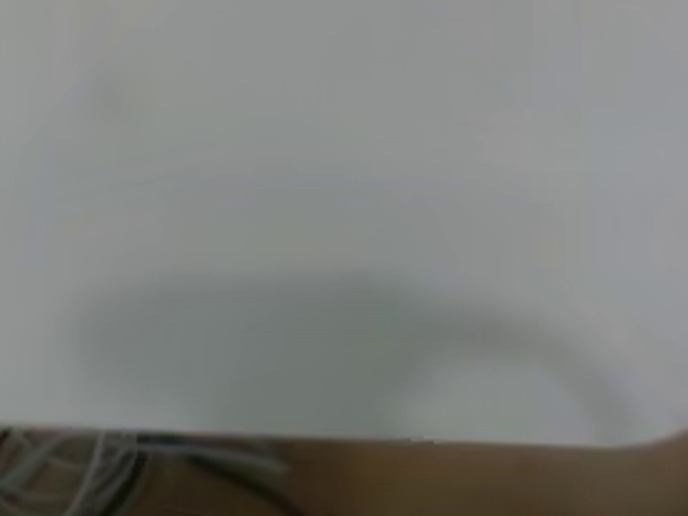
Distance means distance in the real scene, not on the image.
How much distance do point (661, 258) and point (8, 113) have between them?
7.68 inches

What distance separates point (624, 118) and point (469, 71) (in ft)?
0.149

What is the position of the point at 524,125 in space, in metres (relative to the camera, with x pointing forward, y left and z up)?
(0.448, -0.051, 0.037)

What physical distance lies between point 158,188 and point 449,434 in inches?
4.44

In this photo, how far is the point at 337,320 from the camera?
1.475ft

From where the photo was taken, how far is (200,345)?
45.1 centimetres

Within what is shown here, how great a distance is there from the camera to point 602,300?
1.465 ft

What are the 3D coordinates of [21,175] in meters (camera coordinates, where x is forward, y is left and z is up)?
(0.455, 0.096, 0.025)

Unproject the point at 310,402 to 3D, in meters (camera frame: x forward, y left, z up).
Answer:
(0.449, 0.010, -0.043)

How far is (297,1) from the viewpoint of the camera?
17.79 inches

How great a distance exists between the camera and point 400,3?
0.451 m

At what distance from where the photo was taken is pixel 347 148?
0.450 m

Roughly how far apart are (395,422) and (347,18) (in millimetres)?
118

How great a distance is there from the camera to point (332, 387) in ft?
1.473

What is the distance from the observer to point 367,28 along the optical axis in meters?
0.451

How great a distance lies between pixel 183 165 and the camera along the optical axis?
453 mm

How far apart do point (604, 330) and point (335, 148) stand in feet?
0.308

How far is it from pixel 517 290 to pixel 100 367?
125 mm
